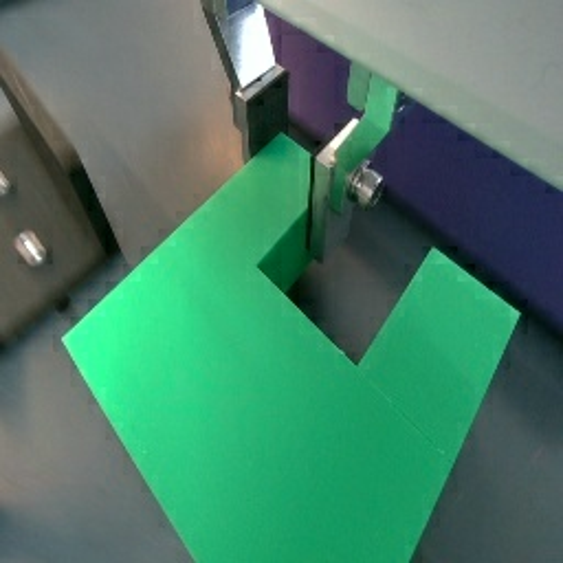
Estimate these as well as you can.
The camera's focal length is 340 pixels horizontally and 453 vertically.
Is point <368, 97> less than 0.2 m away from where the picture was taken? Write 1 for yes and 0 for no.
1
Quick one: depth of point <300, 339>? No need to be exact.
0.11 m
What is the depth value of point <333, 513>? No need to be exact.
0.09 m
How far does the camera sit from point <157, 476>? No need to be exact.
0.09 m
How far away from the viewer does point <267, 47> sit? No need to be exact.
0.14 m
What distance is point <245, 144> from the camera at? No need to be exact.
0.15 m
What is the distance between the camera and point <302, 407>? No need to be exact.
0.10 m
